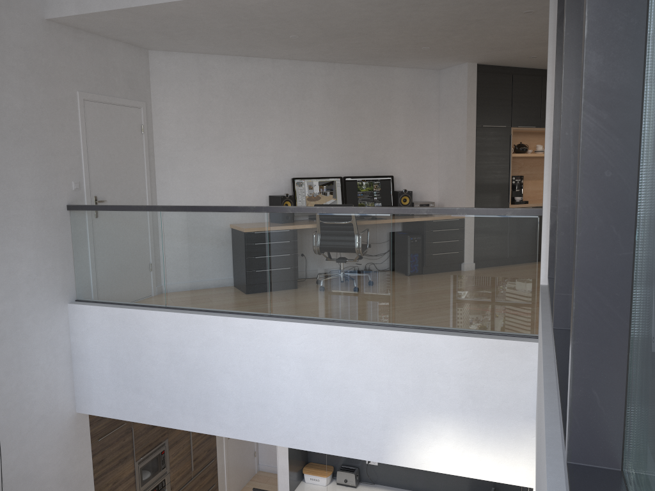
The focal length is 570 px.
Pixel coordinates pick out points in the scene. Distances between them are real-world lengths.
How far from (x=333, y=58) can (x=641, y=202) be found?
6.02m

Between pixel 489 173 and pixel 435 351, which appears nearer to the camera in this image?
pixel 435 351

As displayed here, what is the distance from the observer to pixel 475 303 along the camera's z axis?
4033mm

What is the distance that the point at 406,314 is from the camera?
4.22m

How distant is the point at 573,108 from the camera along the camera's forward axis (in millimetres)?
2399

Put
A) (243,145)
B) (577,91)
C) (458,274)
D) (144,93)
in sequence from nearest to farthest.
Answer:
1. (577,91)
2. (458,274)
3. (144,93)
4. (243,145)

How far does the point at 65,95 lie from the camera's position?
5107 mm

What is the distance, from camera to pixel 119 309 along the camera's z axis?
501cm

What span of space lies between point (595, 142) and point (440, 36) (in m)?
4.88

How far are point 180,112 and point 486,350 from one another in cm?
431

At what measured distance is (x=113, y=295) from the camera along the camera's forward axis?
5.14 metres

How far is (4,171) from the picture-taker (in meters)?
4.54

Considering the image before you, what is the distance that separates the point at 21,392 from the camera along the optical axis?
15.6 feet

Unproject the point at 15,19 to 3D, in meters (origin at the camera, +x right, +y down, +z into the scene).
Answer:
(-2.53, -1.83, 4.59)

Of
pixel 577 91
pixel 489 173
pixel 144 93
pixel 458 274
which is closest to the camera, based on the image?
pixel 577 91

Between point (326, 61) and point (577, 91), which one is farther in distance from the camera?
point (326, 61)

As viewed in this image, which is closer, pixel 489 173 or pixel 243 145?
pixel 243 145

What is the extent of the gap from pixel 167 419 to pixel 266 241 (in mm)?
1870

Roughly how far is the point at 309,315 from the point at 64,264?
238 centimetres

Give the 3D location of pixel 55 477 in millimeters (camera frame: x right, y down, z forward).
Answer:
(-2458, 2105, 5135)

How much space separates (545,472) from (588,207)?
75 centimetres

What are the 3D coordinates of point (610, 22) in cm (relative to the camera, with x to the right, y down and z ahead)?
(62, -49, 124)

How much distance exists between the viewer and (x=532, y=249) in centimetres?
385
